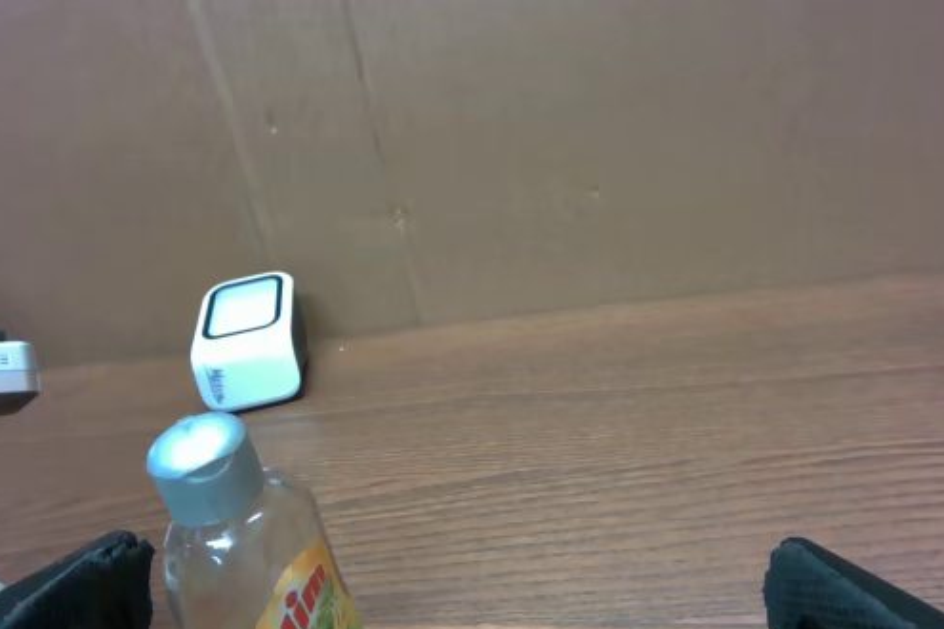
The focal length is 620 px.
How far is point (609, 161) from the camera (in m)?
0.558
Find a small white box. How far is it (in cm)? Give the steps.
Pixel: (250, 345)
Edges: (191, 354), (301, 332)
Span in pixels = √((301 - 191)² + (354 - 332)²) = 112 px
Physical span ≈ 9.5 cm
Distance from the camera = focal length · physical span / span in pixels = 620 · 9.5 / 112 = 52.6 cm
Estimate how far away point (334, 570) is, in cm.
23.0
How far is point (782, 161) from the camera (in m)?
0.536
